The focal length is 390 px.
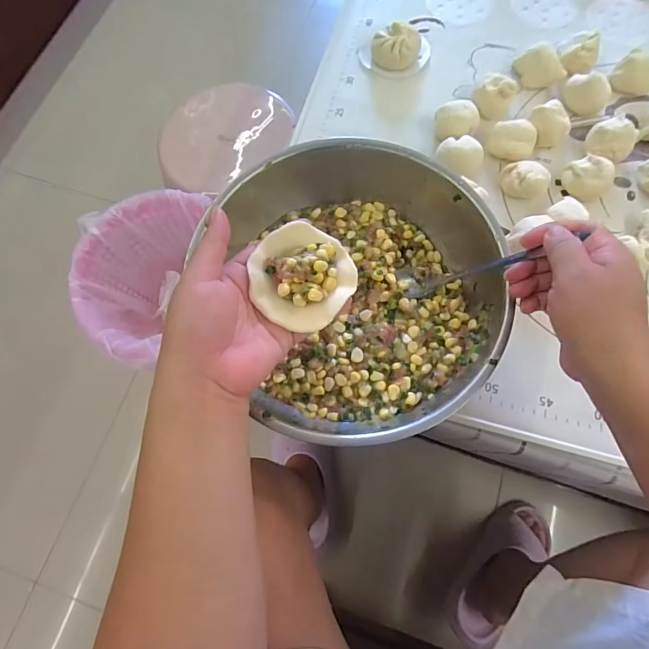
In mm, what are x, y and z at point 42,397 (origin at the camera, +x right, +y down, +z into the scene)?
(-705, 184, 973)

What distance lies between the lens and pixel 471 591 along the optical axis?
64.1 cm

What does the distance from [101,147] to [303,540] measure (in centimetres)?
121.8

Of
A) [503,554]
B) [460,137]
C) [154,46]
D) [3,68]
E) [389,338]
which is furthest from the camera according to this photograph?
[154,46]

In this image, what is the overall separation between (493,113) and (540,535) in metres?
0.726

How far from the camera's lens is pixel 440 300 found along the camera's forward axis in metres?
0.354

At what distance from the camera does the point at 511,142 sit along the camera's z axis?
1.388 ft

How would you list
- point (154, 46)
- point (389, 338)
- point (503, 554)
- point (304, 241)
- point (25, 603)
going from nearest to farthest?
point (304, 241) → point (389, 338) → point (503, 554) → point (25, 603) → point (154, 46)

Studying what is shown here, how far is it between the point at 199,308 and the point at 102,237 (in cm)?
52.7

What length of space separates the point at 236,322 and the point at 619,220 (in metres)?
0.422

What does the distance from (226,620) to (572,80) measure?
1.970 feet

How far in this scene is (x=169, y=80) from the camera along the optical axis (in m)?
1.205

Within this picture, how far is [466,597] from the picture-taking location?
0.639 meters

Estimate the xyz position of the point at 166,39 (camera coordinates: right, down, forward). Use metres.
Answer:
(-0.498, -0.899, 1.223)

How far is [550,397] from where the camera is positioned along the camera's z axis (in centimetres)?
36.4

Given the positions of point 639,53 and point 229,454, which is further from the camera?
point 639,53

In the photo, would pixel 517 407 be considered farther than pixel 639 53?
No

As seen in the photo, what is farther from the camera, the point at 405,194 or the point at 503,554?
the point at 503,554

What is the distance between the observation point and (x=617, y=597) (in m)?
0.345

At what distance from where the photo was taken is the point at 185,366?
0.749 ft

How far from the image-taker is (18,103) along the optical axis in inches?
41.94

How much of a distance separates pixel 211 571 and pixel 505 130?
0.482 metres

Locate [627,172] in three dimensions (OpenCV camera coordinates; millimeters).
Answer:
(338, -169, 433)
